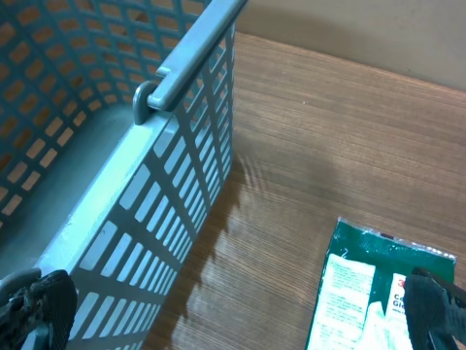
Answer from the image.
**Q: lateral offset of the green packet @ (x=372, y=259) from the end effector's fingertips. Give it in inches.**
Right by 5.9in.

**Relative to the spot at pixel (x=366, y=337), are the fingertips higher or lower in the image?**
Higher.

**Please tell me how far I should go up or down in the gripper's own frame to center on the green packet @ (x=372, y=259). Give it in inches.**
Down by 6.7in.

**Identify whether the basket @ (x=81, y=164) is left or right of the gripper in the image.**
Left.

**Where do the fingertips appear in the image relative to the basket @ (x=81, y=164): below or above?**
Below.

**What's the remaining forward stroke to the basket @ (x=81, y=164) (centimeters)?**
32.5cm.

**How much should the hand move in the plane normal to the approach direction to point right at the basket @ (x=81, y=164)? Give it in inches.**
Left by 8.7in, down by 4.1in.

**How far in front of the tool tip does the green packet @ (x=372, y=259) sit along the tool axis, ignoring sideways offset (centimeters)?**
21.0cm.

